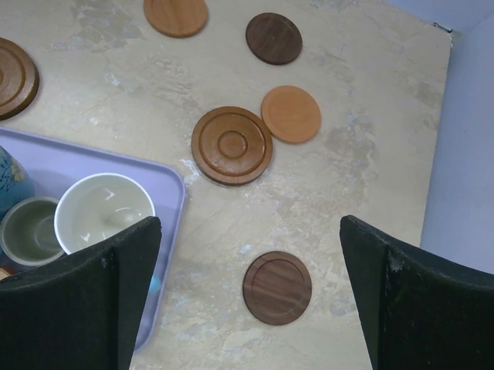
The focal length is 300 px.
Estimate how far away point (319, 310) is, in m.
0.39
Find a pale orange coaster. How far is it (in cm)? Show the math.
Pixel: (291, 114)
Edge pixels: (275, 88), (308, 140)
Size in pixels = √((308 − 275)² + (140 − 88)²) = 62 px
Actual size ≈ 9.1 cm
Depth = focal length × actual size ÷ size in pixels = 300 × 9.1 ÷ 62 = 44.0 cm
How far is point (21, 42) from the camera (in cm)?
38.4
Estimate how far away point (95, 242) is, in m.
0.30
